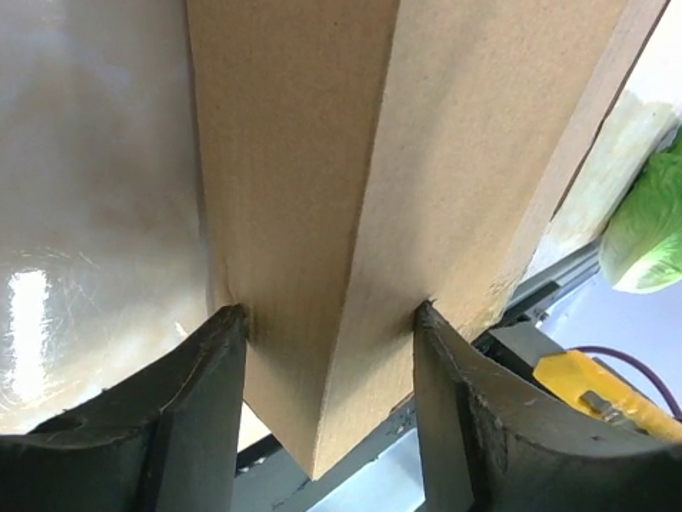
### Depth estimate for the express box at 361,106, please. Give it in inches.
~2.9 in

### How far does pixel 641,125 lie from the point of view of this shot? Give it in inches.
~16.6 in

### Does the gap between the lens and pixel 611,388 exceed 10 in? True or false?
False

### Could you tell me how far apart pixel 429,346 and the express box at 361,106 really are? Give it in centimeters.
~6.1 cm

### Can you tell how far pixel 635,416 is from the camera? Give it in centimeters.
~19.4 cm

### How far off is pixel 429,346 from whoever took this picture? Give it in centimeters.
~11.8 cm

